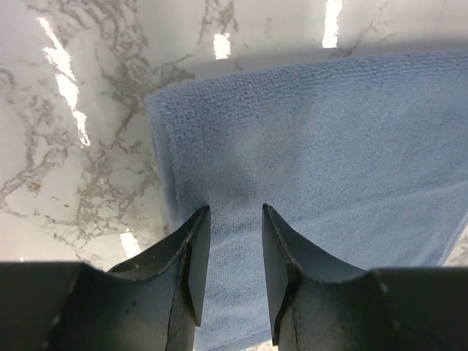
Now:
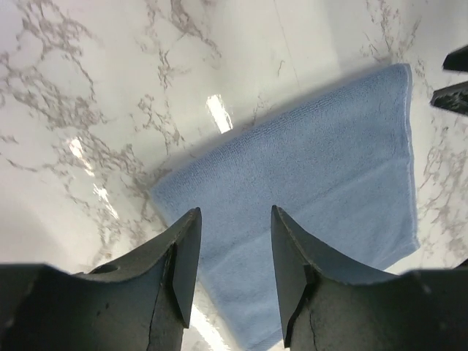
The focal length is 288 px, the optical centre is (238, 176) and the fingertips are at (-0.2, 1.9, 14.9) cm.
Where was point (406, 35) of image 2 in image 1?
out of view
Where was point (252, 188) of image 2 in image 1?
[306, 155]
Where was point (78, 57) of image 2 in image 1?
out of view
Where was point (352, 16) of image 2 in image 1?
out of view
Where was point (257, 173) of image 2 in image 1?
[323, 135]
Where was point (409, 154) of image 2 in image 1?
out of view
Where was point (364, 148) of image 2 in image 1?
[457, 153]
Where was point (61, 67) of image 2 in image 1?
out of view
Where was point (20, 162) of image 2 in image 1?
out of view
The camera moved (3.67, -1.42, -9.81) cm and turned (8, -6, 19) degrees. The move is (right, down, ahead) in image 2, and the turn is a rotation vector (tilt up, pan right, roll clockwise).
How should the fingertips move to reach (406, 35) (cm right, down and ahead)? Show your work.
Match in image 1: out of view, so can't triangulate
Depth: about 26.6 cm
Right of the camera: about 15.8 cm
Down from the camera: about -13.3 cm
From the fingertips = (right, down, depth) - fingertips = (15.8, -13.3, 26.6) - (-0.2, 1.9, 14.9) = (16.0, -15.2, 11.7) cm
Is that point where the fingertips would close? no
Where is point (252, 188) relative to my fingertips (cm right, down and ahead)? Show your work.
Match in image 1: (306, 155)
Lens distortion: small
Without the rotation = (306, 155) rotated by (-8, 6, -19) degrees = (333, 168)
Parallax in x = 333 - 252 = 81 px
Pixels from centre = 333 - 238 = 95 px
Depth = (focal length * move right - pixels from centre * move ahead) / parallax = (288 * 3.67 - 95 * (-9.81)) / 81 = (1056.96 - (-931.95)) / 81 = 1988.91 / 81 = 24.6 cm
Right of the camera = (x - centre x) * depth / focal length = (252 - 238) * 24.6 / 288 = 1.2 cm
Down from the camera = (y - centre y) * depth / focal length = (188 - 176) * 24.6 / 288 = 1.0 cm
From the fingertips = (right, down, depth) - fingertips = (1.2, 1.0, 24.6) - (-0.2, 1.9, 14.9) = (1.4, -0.9, 9.7) cm
Is that point where the fingertips would close? no
